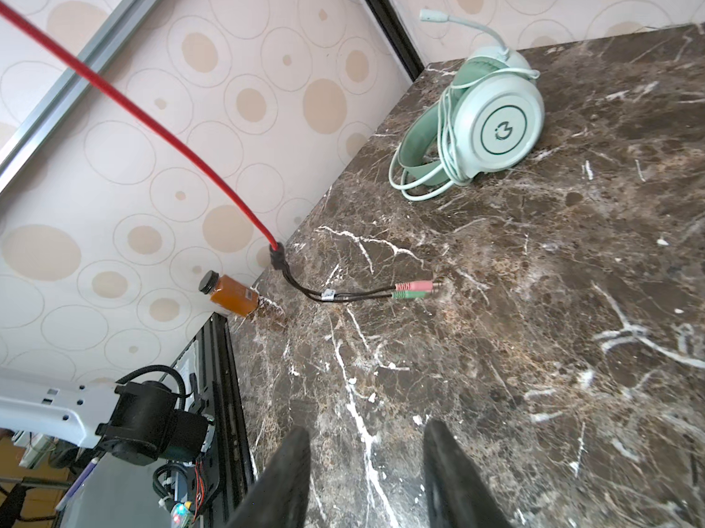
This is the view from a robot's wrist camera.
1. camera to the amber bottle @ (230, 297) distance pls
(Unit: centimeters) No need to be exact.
61 centimeters.
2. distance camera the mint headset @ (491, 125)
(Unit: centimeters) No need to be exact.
I'd estimate 34 centimeters.
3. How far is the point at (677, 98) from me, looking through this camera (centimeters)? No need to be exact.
Roughly 29 centimeters.
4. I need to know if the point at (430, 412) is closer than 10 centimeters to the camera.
No
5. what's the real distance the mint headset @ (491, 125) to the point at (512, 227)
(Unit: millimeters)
110 millimeters
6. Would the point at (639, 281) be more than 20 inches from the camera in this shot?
No
